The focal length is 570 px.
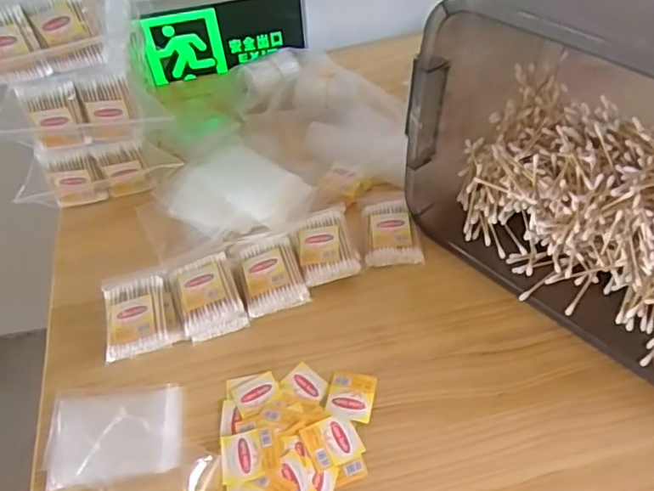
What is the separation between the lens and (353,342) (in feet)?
1.727

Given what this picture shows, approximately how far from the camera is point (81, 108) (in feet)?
1.915

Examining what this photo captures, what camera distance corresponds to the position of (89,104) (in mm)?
586

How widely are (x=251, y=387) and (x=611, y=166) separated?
0.388 metres

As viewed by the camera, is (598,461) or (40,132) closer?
(598,461)

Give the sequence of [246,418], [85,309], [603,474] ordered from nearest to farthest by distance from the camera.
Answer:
[603,474], [246,418], [85,309]

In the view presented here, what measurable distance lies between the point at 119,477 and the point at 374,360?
0.748ft

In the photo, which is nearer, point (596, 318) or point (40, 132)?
point (596, 318)

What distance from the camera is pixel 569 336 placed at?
1.646 ft

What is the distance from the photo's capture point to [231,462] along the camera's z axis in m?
0.464

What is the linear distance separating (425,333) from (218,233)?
9.19 inches

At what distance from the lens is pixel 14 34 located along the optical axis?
1.742 feet

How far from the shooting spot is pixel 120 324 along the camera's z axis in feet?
1.709

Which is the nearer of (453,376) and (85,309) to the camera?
(453,376)

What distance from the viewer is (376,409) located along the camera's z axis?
0.484m

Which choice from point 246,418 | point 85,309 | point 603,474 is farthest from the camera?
point 85,309

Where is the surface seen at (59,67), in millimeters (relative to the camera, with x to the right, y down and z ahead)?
(-262, -175, 563)

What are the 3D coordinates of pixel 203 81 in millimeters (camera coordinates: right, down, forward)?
(-174, -231, 808)

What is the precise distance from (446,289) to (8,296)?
1200 millimetres

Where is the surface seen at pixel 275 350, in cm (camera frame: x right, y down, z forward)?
(-4.7, 9.6, 52.7)

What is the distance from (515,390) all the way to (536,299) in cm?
9.4

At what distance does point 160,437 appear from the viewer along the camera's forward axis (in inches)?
18.36

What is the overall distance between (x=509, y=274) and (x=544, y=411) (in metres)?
0.135
